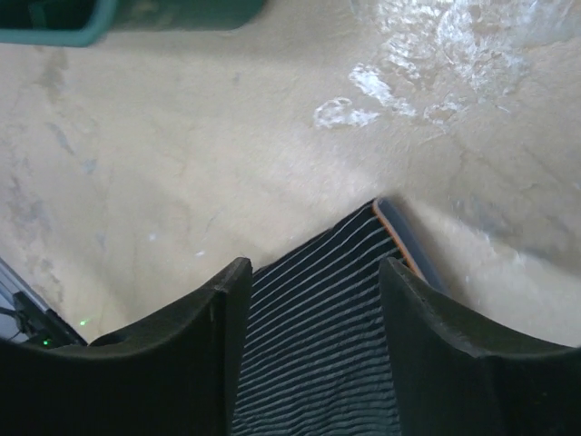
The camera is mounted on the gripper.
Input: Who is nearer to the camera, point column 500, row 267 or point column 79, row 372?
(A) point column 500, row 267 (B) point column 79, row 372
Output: B
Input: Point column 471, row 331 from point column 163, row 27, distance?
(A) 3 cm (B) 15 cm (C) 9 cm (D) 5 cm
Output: B
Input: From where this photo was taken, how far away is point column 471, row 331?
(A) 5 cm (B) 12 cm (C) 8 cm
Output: C
